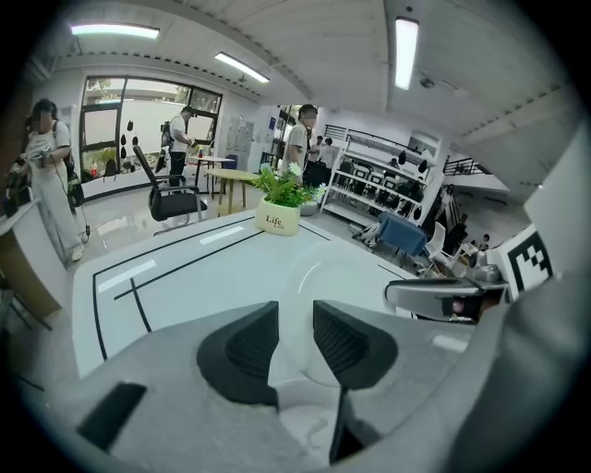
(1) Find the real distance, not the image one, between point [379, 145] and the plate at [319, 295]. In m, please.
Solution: 3.38 m.
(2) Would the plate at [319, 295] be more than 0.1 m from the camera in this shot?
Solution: Yes.
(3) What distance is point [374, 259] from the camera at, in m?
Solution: 0.37 m.
